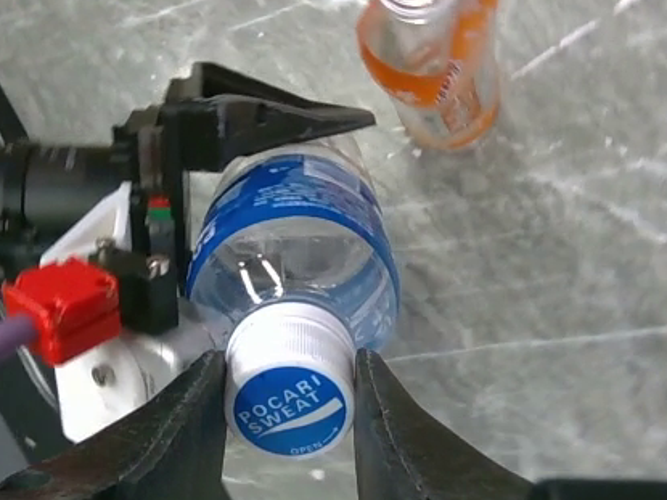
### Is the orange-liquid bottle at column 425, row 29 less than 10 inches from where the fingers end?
yes

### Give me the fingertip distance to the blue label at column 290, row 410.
It measures 0.015 meters.

